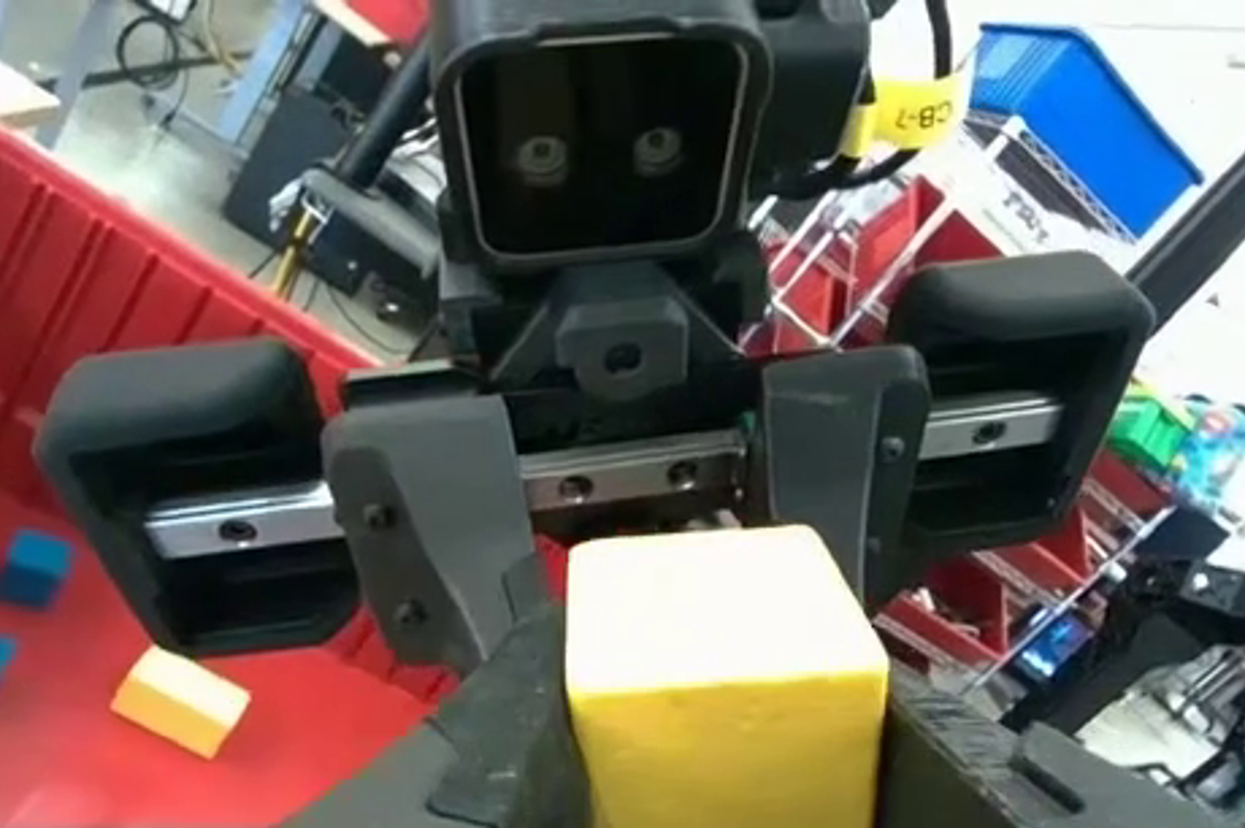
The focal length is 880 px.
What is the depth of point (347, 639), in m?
0.608
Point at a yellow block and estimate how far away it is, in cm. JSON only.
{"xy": [723, 664], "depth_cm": 8.2}
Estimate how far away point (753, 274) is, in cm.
15.5
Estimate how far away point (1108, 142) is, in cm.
190.5
